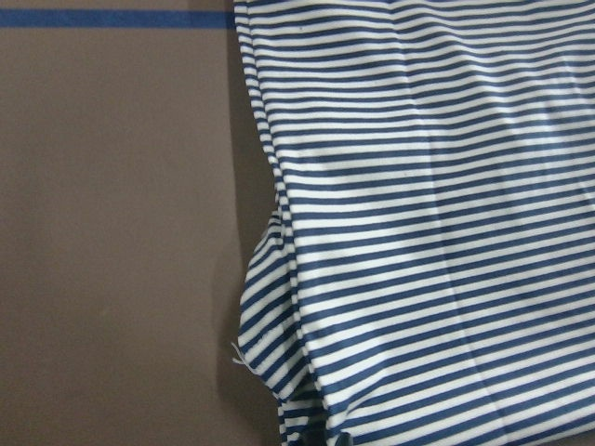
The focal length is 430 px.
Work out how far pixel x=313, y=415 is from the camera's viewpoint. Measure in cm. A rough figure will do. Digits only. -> 17
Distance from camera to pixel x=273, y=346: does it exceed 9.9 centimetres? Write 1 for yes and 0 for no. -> 1
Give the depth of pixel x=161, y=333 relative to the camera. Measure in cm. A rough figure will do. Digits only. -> 18
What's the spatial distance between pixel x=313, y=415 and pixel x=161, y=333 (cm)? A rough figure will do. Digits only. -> 7
